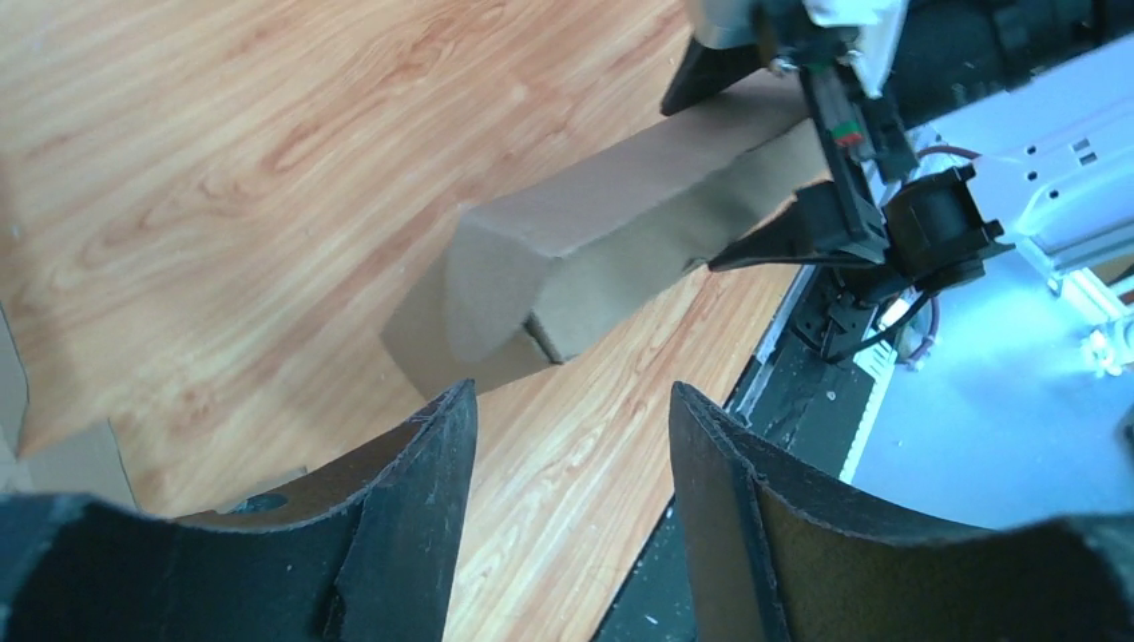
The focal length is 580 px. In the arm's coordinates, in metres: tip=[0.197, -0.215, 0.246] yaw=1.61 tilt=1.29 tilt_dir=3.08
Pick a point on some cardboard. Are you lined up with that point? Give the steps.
Cardboard: pixel (560, 257)
Spot straight below the gripper: (434, 487)
Offset right in the image ≈ 0.005 m
Offset up in the image ≈ 0.055 m
Image right, in the arm's axes = (cos(yaw), sin(yaw)) = (cos(1.61), sin(1.61)) = (-0.039, 0.999)
Image up, in the arm's axes = (-sin(yaw), cos(yaw)) = (-0.999, -0.039)
Move = offset right × image right + offset up × image up = 0.005 × (-0.039, 0.999) + 0.055 × (-0.999, -0.039) = (-0.055, 0.003) m
New position = tip + move = (0.197, -0.215) + (-0.055, 0.003) = (0.142, -0.212) m
Length of the move = √((-0.055)² + 0.003²) = 0.055 m
Lined up (within 0.02 m)? 0.055 ≥ 0.02, so no
